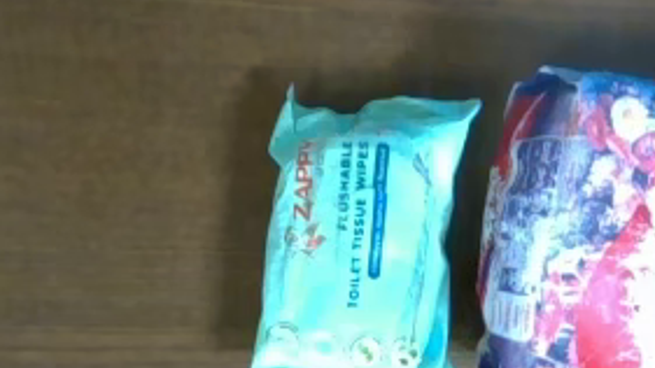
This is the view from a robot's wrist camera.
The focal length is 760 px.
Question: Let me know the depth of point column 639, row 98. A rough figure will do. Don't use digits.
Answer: two hundred eighty-seven millimetres

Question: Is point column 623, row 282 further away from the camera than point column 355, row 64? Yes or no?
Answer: no

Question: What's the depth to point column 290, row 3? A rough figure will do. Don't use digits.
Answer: three hundred twenty-three millimetres

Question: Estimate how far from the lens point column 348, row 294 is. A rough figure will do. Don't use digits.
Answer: two hundred eighty-three millimetres

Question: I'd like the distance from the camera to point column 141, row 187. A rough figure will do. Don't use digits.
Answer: three hundred ten millimetres

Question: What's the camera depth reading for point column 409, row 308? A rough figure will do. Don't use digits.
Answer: two hundred eighty-six millimetres

